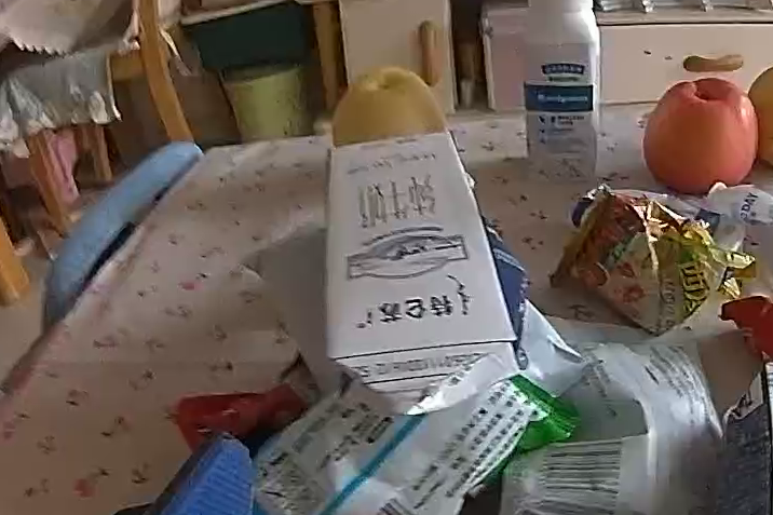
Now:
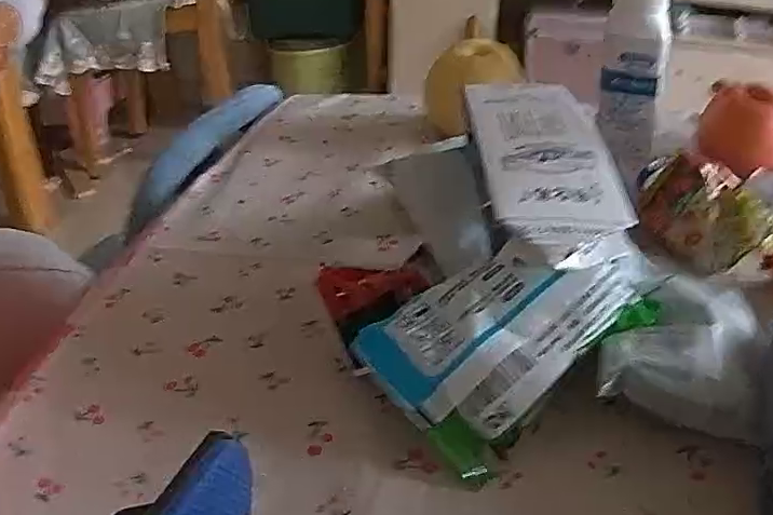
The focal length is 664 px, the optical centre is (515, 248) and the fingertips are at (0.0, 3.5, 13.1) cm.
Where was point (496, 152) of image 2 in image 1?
[343, 251]
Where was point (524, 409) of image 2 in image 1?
out of view
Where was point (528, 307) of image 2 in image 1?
[396, 450]
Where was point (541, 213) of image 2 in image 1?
[388, 341]
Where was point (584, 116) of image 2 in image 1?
[467, 174]
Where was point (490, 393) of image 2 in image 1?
out of view
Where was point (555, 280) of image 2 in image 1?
[419, 421]
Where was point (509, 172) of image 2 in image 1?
[352, 282]
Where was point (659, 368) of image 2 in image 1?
[569, 509]
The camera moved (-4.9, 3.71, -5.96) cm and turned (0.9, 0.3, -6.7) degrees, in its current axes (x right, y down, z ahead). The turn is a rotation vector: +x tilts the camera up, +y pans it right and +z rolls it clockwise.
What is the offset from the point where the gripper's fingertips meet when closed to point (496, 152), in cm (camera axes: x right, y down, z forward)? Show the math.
In image 1: (343, 251)
Lens distortion: small
Corrected for the turn = (343, 251) rotated by (-0.9, -0.3, 6.7) degrees = (340, 241)
Shift in x = 340 - 496 = -156 px
Pixels from centre = 340 - 515 = -175 px
Depth = (focal length * move right - pixels from centre * move ahead) / shift = (664 * (-4.9) - (-175) * (-5.96)) / (-156) = (-3253.6 - 1043) / (-156) = -4296.6 / (-156) = 27.5 cm
Right of the camera = (x - centre x) * depth / focal length = (496 - 515) * 27.5 / 664 = -0.8 cm
Down from the camera = (y - centre y) * depth / focal length = (152 - 248) * 27.5 / 664 = -4.0 cm
From the fingertips = (right, down, depth) - fingertips = (-0.8, -4.0, 27.5) - (0.0, 3.5, 13.1) = (-0.8, -7.5, 14.4) cm
Would closing now pinch that exact spot? no
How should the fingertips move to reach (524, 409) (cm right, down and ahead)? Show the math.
In image 1: out of view, so can't triangulate
Depth: about 24.2 cm
Right of the camera = (x - centre x) * depth / focal length = (524 - 515) * 24.2 / 664 = 0.3 cm
Down from the camera = (y - centre y) * depth / focal length = (409 - 248) * 24.2 / 664 = 5.9 cm
From the fingertips = (right, down, depth) - fingertips = (0.3, 5.9, 24.2) - (0.0, 3.5, 13.1) = (0.3, 2.4, 11.1) cm
Would closing now pinch that exact spot? no
